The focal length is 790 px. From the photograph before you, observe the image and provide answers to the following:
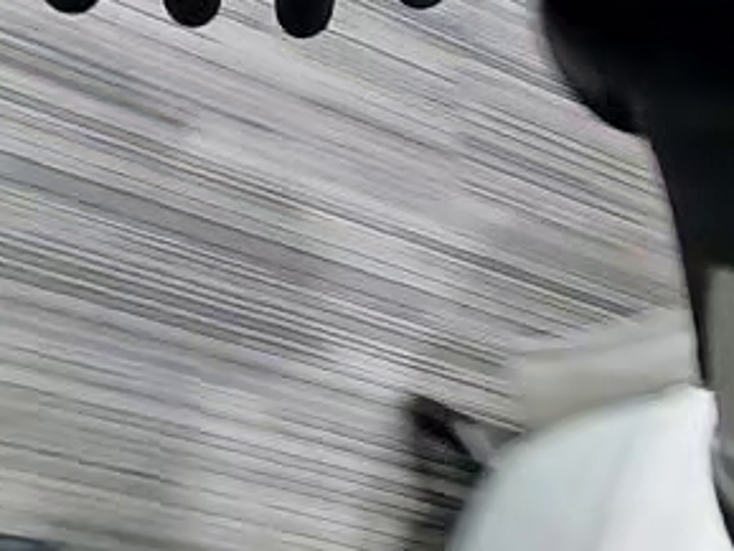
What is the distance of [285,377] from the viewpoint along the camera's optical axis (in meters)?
0.665

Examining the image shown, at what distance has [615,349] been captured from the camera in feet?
1.515

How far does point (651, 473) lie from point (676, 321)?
0.280 ft

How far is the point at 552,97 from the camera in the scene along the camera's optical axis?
855 millimetres

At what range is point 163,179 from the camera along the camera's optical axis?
25.22 inches

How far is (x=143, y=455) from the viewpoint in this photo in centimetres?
60.3

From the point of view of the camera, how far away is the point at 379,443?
69.6 cm

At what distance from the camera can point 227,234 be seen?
0.659 m

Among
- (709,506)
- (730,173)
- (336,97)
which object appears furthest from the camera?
(336,97)

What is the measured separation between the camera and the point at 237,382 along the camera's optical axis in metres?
0.645

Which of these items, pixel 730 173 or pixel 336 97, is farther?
pixel 336 97

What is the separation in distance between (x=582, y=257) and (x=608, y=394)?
397 mm

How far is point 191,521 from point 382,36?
46.9 cm

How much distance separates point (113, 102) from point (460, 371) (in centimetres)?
38.8

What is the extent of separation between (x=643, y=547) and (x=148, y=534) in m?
0.369

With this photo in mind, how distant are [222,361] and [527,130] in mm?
404

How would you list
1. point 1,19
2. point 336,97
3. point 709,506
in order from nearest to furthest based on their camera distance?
point 709,506 → point 1,19 → point 336,97

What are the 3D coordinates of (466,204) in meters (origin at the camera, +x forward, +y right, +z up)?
(0.778, 0.094, 0.071)

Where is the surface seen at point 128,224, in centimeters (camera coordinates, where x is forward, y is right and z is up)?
(62.1, -19.2, 4.1)

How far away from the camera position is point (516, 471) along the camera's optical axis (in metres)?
0.443

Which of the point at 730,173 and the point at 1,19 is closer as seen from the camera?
the point at 730,173

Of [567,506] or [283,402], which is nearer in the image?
[567,506]

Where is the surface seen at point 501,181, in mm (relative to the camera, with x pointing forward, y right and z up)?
(804, 133, 96)
